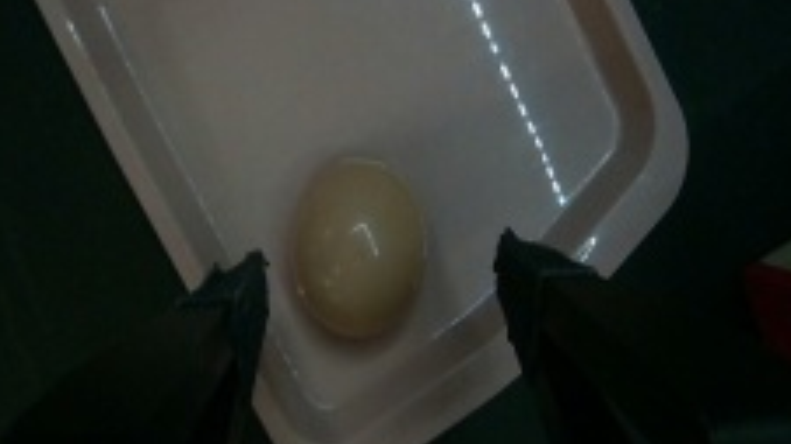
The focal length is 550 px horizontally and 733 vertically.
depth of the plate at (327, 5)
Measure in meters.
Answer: The camera sees the plate at (327, 5) at a depth of 0.183 m.
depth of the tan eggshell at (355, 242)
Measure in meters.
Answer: The camera sees the tan eggshell at (355, 242) at a depth of 0.161 m.
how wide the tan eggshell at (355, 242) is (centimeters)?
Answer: The real width of the tan eggshell at (355, 242) is roughly 3.9 cm.
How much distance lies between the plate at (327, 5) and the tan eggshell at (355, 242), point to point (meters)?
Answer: Between the plate at (327, 5) and the tan eggshell at (355, 242), the distance is 0.063 m.
